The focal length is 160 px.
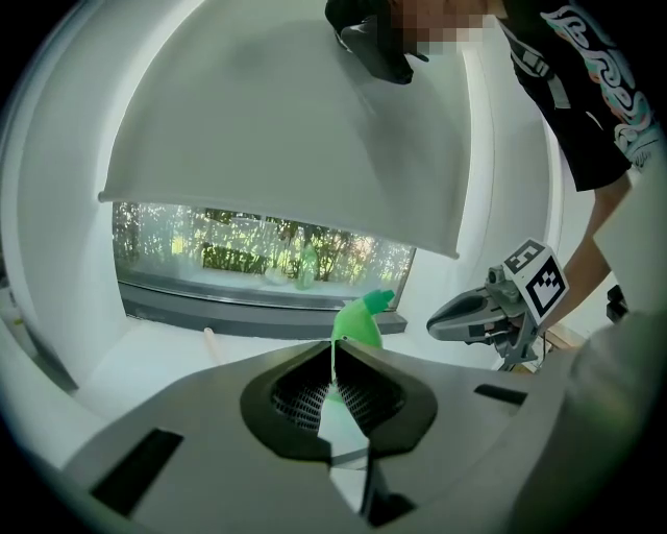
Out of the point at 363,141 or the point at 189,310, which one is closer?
the point at 363,141

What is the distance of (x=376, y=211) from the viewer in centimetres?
26.0

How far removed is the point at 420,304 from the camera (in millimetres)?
495

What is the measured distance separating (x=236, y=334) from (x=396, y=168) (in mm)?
506

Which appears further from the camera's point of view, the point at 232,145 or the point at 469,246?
the point at 469,246

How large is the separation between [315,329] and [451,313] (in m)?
0.33

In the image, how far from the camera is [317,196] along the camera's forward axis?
22.5 centimetres

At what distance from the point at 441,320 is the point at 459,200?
31.8cm

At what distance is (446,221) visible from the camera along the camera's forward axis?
31.8 centimetres

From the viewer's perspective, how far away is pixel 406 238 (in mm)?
295

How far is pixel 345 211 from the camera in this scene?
24.4 cm

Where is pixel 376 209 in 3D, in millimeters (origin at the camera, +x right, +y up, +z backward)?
(76, 96, -259)

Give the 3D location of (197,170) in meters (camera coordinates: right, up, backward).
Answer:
(-0.193, 0.134, -0.162)

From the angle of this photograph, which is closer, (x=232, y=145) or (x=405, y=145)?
(x=232, y=145)

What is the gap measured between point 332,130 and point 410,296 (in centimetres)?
54.6

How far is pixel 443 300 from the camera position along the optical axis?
424 mm

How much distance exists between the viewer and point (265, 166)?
192 mm

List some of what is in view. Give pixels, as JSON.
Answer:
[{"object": "dark window sill", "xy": [260, 304]}, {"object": "bottle", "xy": [361, 323]}]
